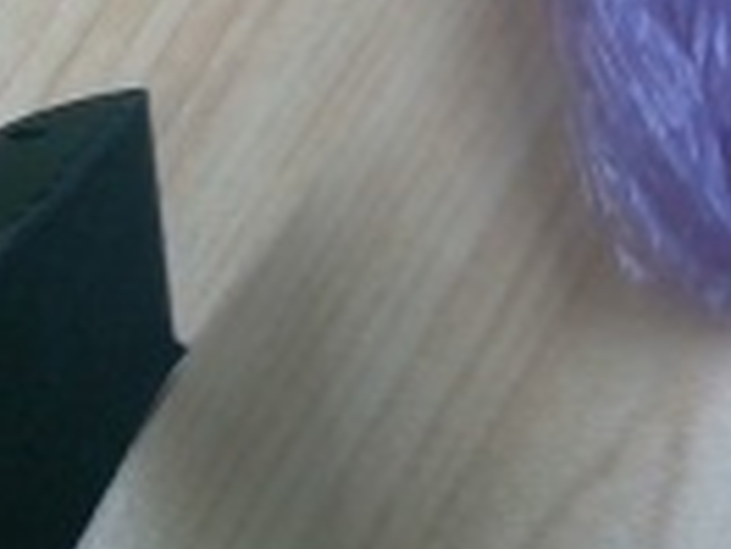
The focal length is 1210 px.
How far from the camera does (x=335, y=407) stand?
0.350ft

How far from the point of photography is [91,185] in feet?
0.272

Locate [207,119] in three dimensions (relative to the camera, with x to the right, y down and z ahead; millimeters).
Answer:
(-15, -15, 118)

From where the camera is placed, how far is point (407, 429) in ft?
0.345

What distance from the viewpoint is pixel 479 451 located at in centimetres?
10.4

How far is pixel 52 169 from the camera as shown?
81 mm

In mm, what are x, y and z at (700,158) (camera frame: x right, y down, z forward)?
(26, -9, 91)

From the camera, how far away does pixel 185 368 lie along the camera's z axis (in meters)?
0.110

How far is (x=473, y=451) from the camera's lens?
0.104 m

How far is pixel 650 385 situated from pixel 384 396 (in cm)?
2.3

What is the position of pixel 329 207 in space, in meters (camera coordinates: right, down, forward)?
(-0.003, -0.006, 0.113)

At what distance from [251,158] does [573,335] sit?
0.035 m

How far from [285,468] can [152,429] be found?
1.2cm

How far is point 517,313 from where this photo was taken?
108mm

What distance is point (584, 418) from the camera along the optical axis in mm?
103
